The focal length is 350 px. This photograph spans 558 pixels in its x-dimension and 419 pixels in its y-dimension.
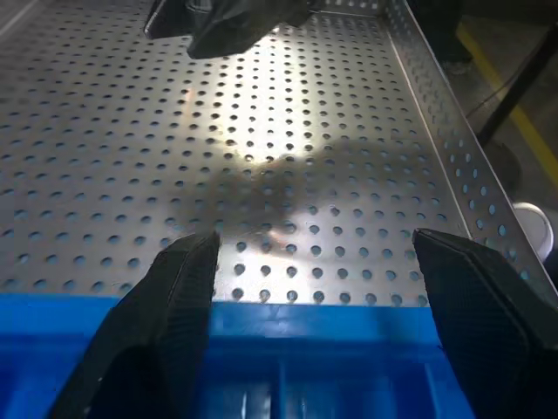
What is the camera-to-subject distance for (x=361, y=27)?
40.6cm

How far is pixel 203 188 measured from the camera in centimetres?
23.5

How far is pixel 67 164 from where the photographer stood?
0.24 m

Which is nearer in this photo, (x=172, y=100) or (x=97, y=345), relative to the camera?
(x=97, y=345)

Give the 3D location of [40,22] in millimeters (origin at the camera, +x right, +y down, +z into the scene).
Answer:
(-252, -199, 353)

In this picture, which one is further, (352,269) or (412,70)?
(412,70)

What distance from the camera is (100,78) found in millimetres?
303

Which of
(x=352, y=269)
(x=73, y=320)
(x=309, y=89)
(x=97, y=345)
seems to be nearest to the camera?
(x=97, y=345)

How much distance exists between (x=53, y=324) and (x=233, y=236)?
114mm

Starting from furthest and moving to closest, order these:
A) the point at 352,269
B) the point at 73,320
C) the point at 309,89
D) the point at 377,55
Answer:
1. the point at 377,55
2. the point at 309,89
3. the point at 352,269
4. the point at 73,320

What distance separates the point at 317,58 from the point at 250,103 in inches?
4.21

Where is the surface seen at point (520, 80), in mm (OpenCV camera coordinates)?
(802, -442, 1137)

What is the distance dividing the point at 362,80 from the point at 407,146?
98mm

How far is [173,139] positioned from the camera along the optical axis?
0.869 ft

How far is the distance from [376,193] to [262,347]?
15.5 cm

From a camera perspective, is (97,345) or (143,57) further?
(143,57)

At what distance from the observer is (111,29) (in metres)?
0.35

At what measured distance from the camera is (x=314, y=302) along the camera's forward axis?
0.19 meters

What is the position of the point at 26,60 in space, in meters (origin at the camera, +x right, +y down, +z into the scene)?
(-0.235, -0.140, 0.312)

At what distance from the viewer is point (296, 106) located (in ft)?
0.98

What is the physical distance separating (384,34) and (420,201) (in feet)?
0.84

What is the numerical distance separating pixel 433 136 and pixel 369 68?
0.362 ft

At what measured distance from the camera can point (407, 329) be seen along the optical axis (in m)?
0.13
